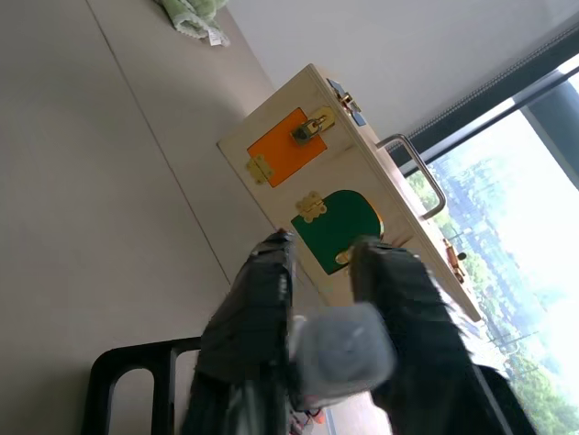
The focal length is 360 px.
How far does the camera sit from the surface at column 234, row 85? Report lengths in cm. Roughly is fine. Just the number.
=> 48
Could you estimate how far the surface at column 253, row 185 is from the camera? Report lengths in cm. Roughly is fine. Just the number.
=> 35
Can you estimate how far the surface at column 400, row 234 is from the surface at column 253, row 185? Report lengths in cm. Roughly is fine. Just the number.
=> 14
